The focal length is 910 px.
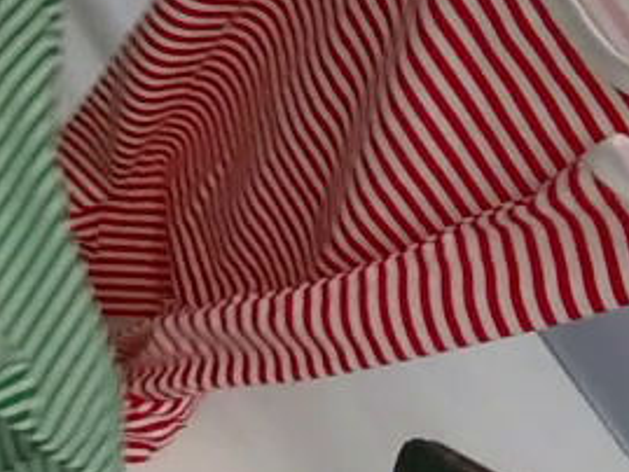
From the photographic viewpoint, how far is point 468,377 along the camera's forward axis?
2.615 ft

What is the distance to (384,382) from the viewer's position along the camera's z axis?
2.429ft

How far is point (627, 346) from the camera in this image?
3.028 feet

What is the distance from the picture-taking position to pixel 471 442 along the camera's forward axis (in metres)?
0.75

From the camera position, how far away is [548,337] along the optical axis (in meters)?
0.94
